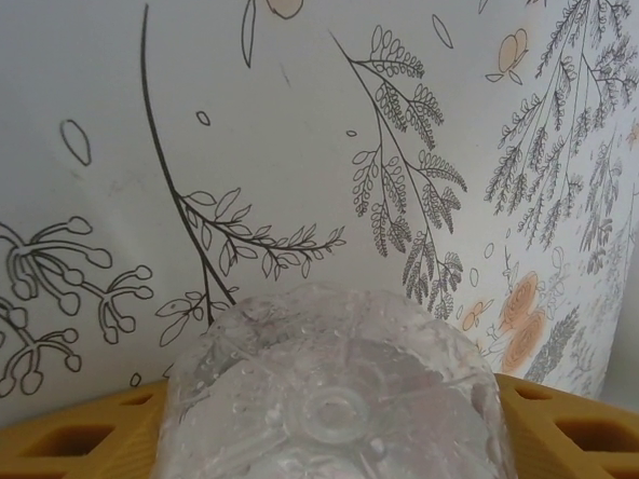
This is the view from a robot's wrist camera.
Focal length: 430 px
Roughly how far is point (x=477, y=257) from point (x=148, y=278) in the actual scene, in centimeters? -> 12
Please give distance of point (x=283, y=199) from point (x=599, y=370). (in centimeters) -> 43
Does the camera see point (x=283, y=199) from a shorter distance than point (x=477, y=257)? (yes/no) -> Yes.
Point (x=375, y=99) is how far from the camera, in centimeters? -> 9
Is the gap between the camera and point (x=148, y=278) smaller than 6 centimetres? (yes/no) -> No.
Checking: how far is point (x=148, y=293) from my camera right now, in centimeters? -> 8
So is point (x=480, y=201) further from the camera than 20 centimetres, would you say? (yes/no) -> No.
How far into the scene is point (x=599, y=370), counting from the camera, in centimeters? -> 40
